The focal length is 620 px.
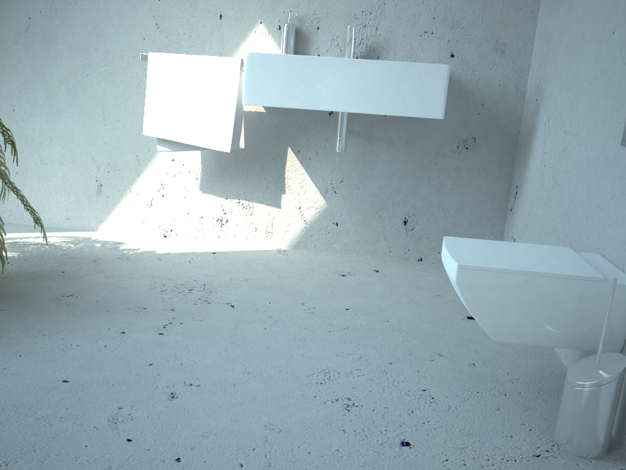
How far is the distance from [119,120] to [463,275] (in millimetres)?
2027

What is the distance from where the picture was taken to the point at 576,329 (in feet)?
5.08

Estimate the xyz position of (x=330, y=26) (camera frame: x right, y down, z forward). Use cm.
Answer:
(8, -92, 277)

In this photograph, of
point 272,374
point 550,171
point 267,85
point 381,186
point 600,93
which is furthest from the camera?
point 381,186

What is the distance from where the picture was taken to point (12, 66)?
2.93 m

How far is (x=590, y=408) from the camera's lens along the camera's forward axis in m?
1.43

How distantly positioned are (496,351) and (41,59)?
2.40m

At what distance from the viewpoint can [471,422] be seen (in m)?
1.57

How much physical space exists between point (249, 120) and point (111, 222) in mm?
868

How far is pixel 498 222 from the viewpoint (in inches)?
114

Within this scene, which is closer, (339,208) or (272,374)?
(272,374)

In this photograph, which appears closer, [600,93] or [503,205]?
[600,93]

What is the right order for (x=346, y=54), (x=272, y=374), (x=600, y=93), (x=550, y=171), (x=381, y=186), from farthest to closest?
(x=381, y=186)
(x=346, y=54)
(x=550, y=171)
(x=600, y=93)
(x=272, y=374)

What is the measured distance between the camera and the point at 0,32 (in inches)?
114

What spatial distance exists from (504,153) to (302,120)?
0.93m

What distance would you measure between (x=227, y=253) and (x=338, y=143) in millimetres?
721

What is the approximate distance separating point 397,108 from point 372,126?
1.38 ft

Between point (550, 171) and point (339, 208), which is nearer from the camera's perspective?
point (550, 171)

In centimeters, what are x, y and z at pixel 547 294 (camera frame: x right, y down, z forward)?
(57, 14, 152)

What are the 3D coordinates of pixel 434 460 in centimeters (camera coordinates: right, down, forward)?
(27, 51, 140)

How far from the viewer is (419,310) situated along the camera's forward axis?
2329 mm

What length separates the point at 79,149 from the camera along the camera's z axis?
3.00 meters

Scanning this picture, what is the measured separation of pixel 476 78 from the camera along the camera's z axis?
2.76m
